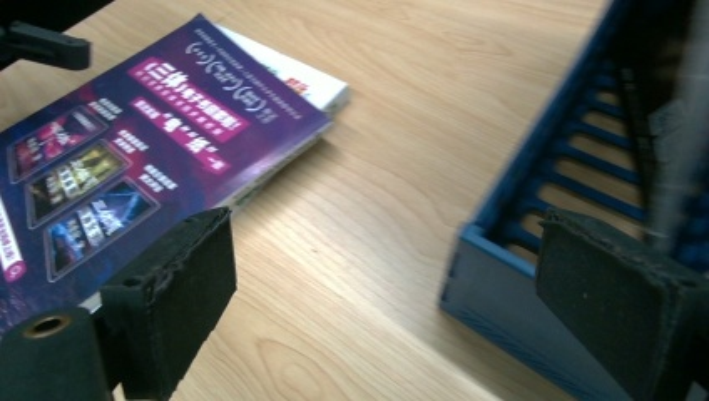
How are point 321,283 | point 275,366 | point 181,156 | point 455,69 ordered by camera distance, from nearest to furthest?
point 275,366 → point 321,283 → point 181,156 → point 455,69

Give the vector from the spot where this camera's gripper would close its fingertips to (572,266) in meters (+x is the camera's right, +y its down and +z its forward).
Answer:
(0.039, 0.008, -0.033)

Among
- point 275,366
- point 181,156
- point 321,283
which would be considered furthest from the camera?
point 181,156

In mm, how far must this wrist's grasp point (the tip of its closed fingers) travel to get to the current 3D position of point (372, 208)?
124

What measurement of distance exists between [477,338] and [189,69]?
0.931 feet

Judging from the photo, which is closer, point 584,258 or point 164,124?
point 584,258

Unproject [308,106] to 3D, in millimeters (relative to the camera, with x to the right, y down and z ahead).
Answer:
(-31, -65, 252)

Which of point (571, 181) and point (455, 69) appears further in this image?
point (455, 69)

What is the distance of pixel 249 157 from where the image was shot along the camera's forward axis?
23.6 centimetres

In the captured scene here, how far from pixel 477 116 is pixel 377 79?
8.6 centimetres

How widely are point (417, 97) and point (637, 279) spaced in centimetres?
23.7

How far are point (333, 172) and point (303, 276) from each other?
7.6 cm

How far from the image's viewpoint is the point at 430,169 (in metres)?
0.245

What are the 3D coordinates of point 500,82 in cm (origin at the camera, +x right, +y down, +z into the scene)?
(11.3, -9.0, 27.8)

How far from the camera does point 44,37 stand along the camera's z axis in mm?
236

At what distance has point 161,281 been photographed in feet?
0.207

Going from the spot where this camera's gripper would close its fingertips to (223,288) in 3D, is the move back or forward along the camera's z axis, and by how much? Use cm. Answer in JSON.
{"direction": "back", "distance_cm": 2.6}

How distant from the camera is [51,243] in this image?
221mm

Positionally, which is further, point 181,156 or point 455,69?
point 455,69

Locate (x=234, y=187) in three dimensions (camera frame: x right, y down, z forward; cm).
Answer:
(-7.3, -0.7, 22.5)

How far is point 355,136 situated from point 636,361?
0.224m

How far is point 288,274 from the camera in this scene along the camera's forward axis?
21.9 centimetres

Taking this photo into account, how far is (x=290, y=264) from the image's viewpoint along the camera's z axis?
0.222m

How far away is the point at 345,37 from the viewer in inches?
12.95

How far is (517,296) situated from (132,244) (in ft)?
0.682

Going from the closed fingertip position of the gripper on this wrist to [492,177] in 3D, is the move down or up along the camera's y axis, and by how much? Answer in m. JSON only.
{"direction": "up", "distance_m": 0.021}

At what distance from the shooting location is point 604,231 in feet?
0.250
